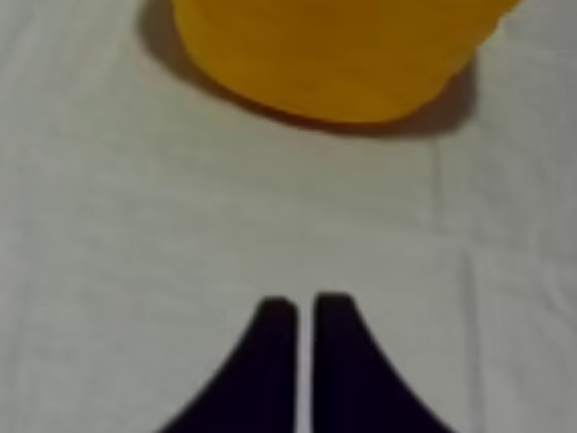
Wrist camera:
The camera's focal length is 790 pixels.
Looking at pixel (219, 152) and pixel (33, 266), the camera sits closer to pixel (33, 266).
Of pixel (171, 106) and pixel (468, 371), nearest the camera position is pixel (468, 371).
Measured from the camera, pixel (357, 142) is 37.5 cm away.
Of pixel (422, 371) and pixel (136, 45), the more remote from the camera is pixel (136, 45).
